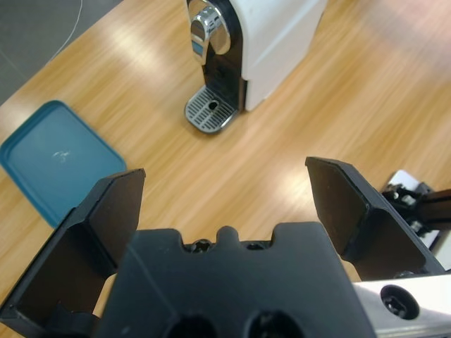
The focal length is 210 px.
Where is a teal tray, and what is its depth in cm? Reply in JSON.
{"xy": [53, 162], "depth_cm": 39.9}
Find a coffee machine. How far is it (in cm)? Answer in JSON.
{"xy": [247, 50], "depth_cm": 25.3}
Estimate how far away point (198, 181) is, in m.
0.38
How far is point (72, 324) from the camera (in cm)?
5.9
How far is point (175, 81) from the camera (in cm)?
42.8
